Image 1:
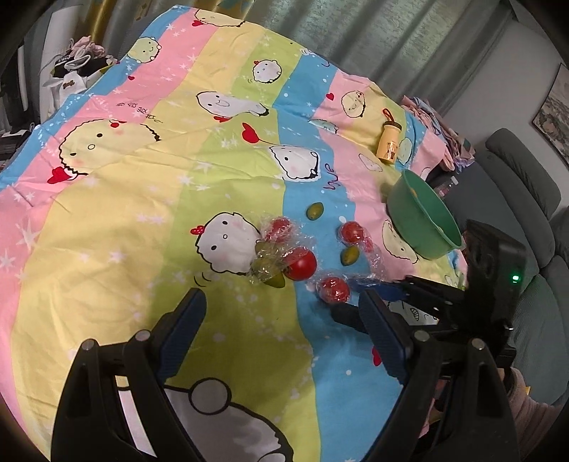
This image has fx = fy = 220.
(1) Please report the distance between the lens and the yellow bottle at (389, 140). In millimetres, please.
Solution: Its depth is about 600 millimeters.
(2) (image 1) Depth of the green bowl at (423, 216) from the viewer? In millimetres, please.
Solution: 319 millimeters from the camera.
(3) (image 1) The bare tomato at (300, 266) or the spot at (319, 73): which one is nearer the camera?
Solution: Closer: the bare tomato at (300, 266)
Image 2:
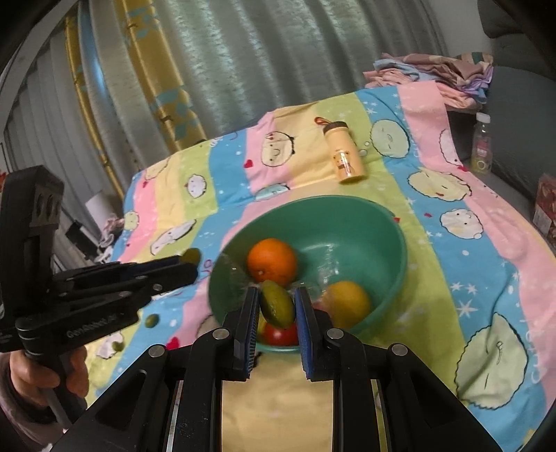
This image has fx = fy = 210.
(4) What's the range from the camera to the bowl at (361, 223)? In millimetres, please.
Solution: Roughly 249 millimeters from the viewpoint.
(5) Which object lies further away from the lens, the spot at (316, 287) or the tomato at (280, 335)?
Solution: That's the spot at (316, 287).
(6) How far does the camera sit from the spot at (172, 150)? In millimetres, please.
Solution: Approximately 1013 millimeters.
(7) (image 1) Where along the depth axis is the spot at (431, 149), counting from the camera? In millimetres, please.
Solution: I'd estimate 700 millimeters.
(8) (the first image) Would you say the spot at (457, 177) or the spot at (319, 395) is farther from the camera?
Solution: It's the spot at (457, 177).
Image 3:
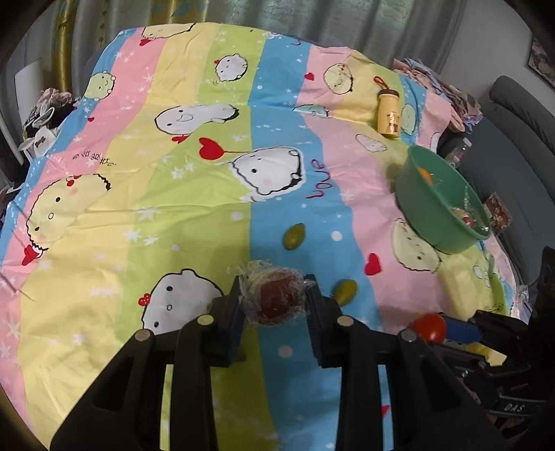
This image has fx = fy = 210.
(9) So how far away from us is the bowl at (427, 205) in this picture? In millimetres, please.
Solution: Close to 236 millimeters.
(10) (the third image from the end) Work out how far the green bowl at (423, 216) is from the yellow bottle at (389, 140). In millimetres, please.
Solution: About 401 millimeters, straight-line.
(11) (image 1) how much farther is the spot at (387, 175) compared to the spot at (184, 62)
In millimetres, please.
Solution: Something like 176 millimeters.
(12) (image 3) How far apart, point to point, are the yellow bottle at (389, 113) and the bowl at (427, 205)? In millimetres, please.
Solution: 380 millimeters
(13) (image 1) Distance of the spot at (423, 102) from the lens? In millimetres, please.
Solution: 712 millimeters from the camera.
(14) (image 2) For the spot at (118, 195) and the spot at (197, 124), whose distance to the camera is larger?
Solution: The spot at (118, 195), I'd say.
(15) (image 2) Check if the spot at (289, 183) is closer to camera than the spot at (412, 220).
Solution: Nope
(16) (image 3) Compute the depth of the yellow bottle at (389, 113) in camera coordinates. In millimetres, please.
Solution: Around 468 millimeters.
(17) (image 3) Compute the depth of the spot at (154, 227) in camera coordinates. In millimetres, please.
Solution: Close to 188 millimeters.
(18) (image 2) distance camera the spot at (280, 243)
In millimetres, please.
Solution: Its depth is about 265 millimeters.
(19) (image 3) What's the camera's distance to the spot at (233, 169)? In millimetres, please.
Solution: Looks like 246 millimeters.
